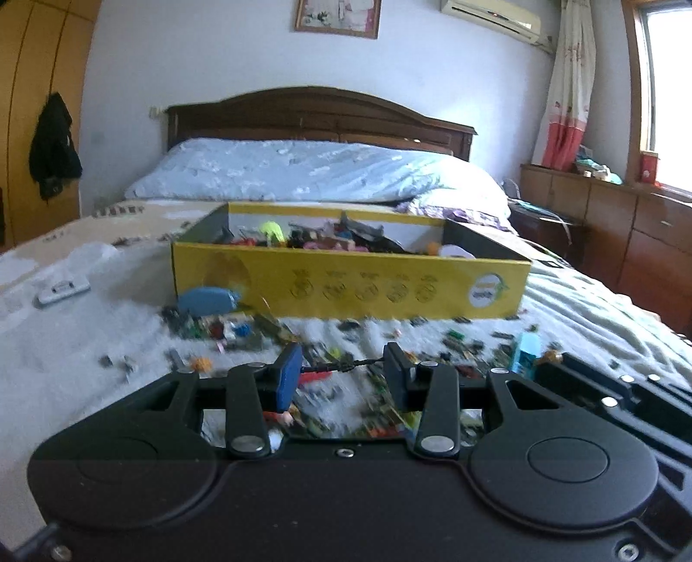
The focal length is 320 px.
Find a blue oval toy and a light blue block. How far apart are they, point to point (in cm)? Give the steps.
Blue oval toy: pixel (208, 301), depth ≈ 36.2 cm
Light blue block: pixel (526, 352), depth ≈ 33.6 cm
Offset in the image plane ≈ 38.8 cm
Depth offset = 36.2 − 33.6 = 2.6 cm
Total distance = √(offset in the image plane² + depth offset²) = √(38.8² + 2.6²) = 38.9 cm
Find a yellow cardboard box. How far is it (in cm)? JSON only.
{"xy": [346, 288], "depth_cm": 40.0}
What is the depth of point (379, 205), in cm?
142.3
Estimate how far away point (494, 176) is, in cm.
216.8
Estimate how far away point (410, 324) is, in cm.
42.0
